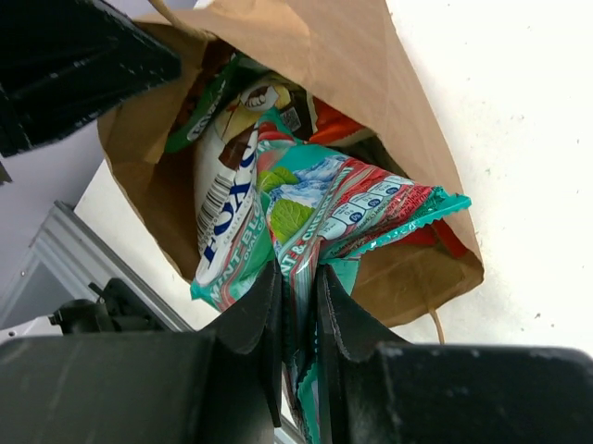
Estimate the real-world distance between the spot at pixel (365, 302) and the spot at pixel (287, 361).
Answer:
Just about 23.0 cm.
In the actual world, the spot at pixel (497, 133) is how far from the spot at pixel (566, 60)?
Answer:
~10.3 cm
how far the spot at pixel (300, 390) from the spot at pixel (210, 320)
Answer:
approx 40.5 cm
What's the distance from my viewpoint to the spot at pixel (300, 390)?
Answer:
11.9 cm from the camera.
From the camera, how far is the spot at pixel (497, 133)?
Answer:
Estimated at 40.4 cm.
camera to the spot at pixel (287, 361) distance pls
Answer:
That's 11.9 cm.
Estimate the camera's range to the spot at pixel (492, 331).
Answer:
Roughly 38.1 cm.
What depth does the camera see the spot at pixel (365, 302) at?
Answer:
It's roughly 33.8 cm from the lens.
